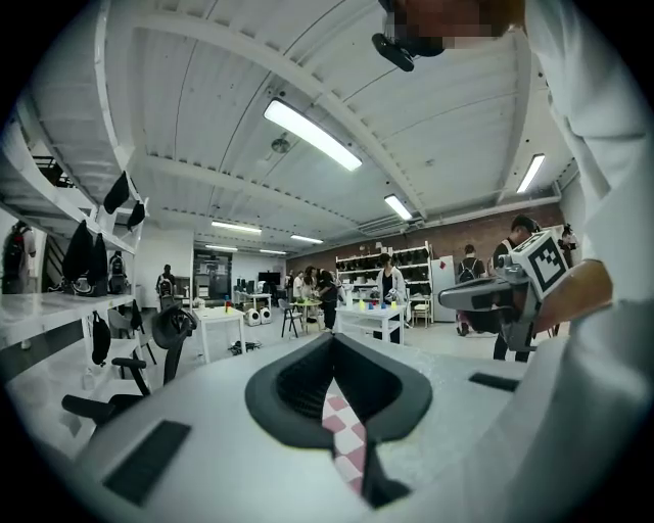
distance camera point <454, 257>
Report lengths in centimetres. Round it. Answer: 343 cm
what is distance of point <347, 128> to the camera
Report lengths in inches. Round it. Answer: 50 in
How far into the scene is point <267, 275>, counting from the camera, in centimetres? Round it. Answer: 545 cm
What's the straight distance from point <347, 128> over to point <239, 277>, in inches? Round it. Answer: 215 in
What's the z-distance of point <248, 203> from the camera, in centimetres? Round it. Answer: 304 cm
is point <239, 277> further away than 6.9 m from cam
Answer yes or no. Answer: No
